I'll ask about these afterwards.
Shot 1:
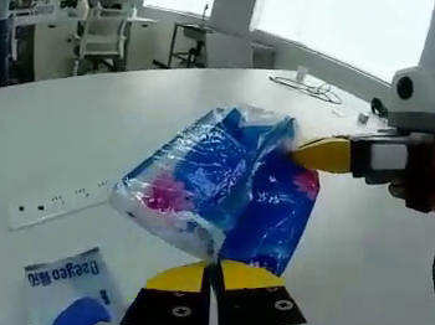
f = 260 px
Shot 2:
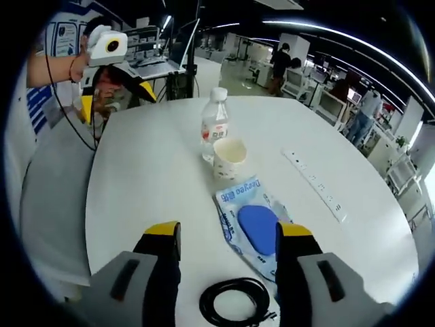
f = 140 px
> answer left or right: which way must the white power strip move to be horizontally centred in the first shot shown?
Right
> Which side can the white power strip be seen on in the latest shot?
Right
